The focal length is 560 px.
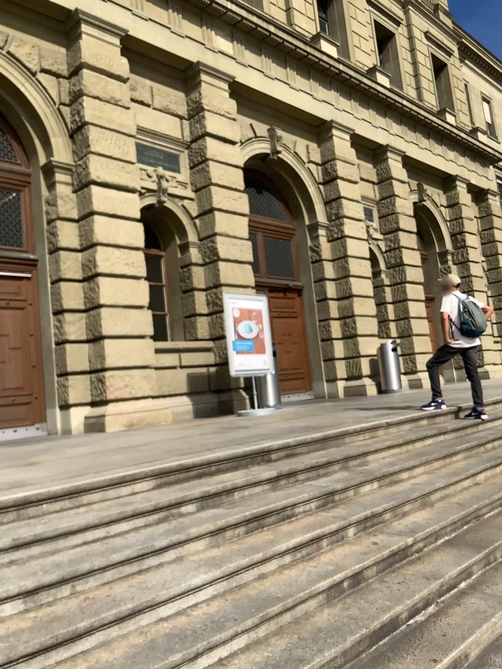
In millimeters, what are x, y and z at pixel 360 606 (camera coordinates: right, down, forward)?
(580, 1458, 2939)

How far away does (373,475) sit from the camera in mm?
4531

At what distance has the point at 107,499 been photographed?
3.42 m

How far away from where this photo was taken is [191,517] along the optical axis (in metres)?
3.29

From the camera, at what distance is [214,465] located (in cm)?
422

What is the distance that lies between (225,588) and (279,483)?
4.41 feet

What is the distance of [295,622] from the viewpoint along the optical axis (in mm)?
2760

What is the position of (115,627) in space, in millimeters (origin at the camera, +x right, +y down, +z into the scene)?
(-587, 1306, 2449)

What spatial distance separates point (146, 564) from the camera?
2873 mm

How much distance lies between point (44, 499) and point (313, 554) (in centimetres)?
162

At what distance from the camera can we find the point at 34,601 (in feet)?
8.09

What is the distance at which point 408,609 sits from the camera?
296 centimetres

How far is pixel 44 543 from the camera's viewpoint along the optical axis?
285cm

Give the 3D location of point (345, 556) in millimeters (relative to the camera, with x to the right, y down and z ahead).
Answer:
(572, 1376, 3373)
